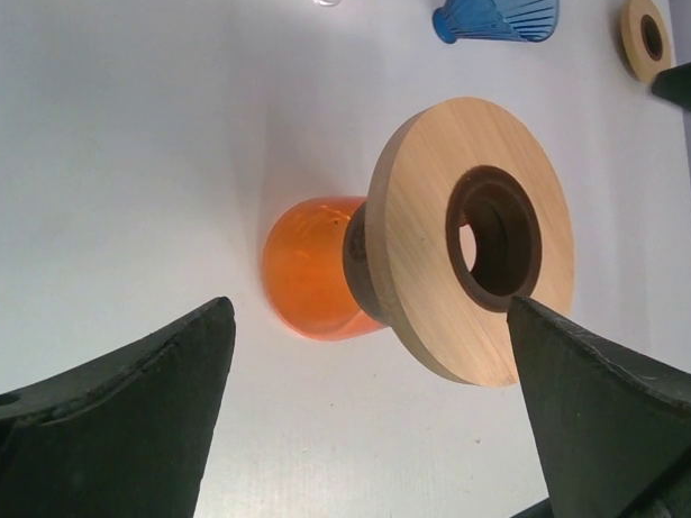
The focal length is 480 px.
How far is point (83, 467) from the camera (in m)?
0.07
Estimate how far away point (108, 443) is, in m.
0.08
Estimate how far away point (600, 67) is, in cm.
57.9
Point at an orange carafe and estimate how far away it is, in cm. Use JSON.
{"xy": [302, 264], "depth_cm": 27.0}
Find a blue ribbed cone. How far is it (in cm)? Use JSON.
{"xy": [518, 18], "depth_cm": 37.8}
